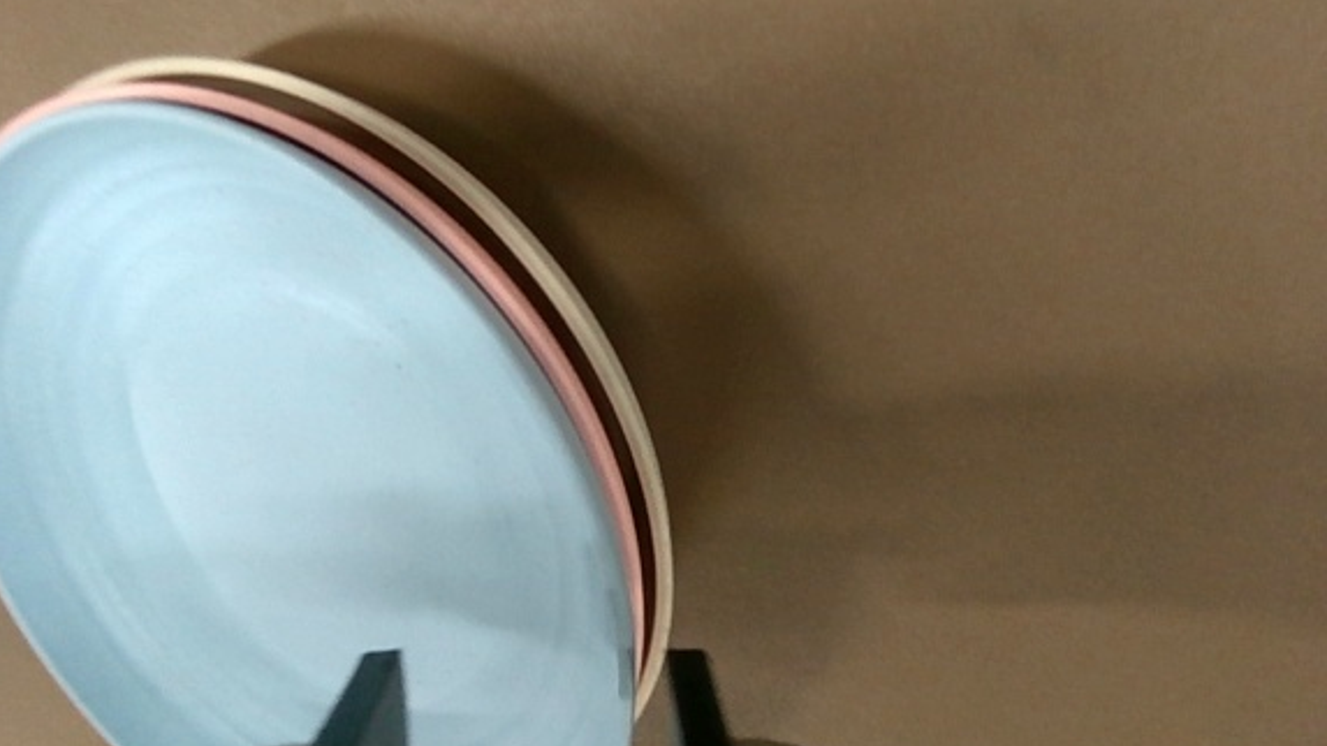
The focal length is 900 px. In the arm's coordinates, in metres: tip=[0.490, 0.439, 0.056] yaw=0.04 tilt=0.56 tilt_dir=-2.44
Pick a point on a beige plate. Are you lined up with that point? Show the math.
Beige plate: at (475, 200)
Where the gripper would land: (599, 601)
Error right in the picture ~ -0.023 m
Error up in the picture ~ 0.083 m
Picture right, in the arm's axes = (cos(yaw), sin(yaw)) = (cos(0.04), sin(0.04)) = (0.999, 0.040)
Picture up, in the arm's axes = (-sin(yaw), cos(yaw)) = (-0.040, 0.999)
Move = error right * picture right + error up * picture up = -0.023 * (0.999, 0.040) + 0.083 * (-0.040, 0.999) = (-0.026, 0.082) m
Target = tip + move = (0.490, 0.439) + (-0.026, 0.082) = (0.464, 0.521) m
Distance to move = sqrt((-0.026)**2 + 0.082**2) = 0.086 m
Lined up (within 0.02 m)? 0.086 >= 0.02, so no
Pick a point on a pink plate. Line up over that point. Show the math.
Pink plate: at (367, 158)
Where the gripper would land: (599, 601)
Error right in the picture ~ -0.035 m
Error up in the picture ~ 0.092 m
Picture right, in the arm's axes = (cos(yaw), sin(yaw)) = (cos(0.04), sin(0.04)) = (0.999, 0.040)
Picture up, in the arm's axes = (-sin(yaw), cos(yaw)) = (-0.040, 0.999)
Move = error right * picture right + error up * picture up = -0.035 * (0.999, 0.040) + 0.092 * (-0.040, 0.999) = (-0.039, 0.091) m
Target = tip + move = (0.490, 0.439) + (-0.039, 0.091) = (0.451, 0.530) m
Distance to move = sqrt((-0.039)**2 + 0.091**2) = 0.099 m
Lined up before the move (within 0.02 m)? 0.099 >= 0.02, so no
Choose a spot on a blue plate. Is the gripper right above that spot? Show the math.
Blue plate: at (265, 508)
Where the gripper would land: (599, 601)
Error right in the picture ~ -0.095 m
Error up in the picture ~ -0.004 m
Picture right, in the arm's axes = (cos(yaw), sin(yaw)) = (cos(0.04), sin(0.04)) = (0.999, 0.040)
Picture up, in the arm's axes = (-sin(yaw), cos(yaw)) = (-0.040, 0.999)
Move = error right * picture right + error up * picture up = -0.095 * (0.999, 0.040) + (-0.004) * (-0.040, 0.999) = (-0.095, -0.008) m
Target = tip + move = (0.490, 0.439) + (-0.095, -0.008) = (0.395, 0.431) m
Distance to move = sqrt((-0.095)**2 + (-0.008)**2) = 0.095 m
Lined up (within 0.02 m)? 0.095 >= 0.02, so no
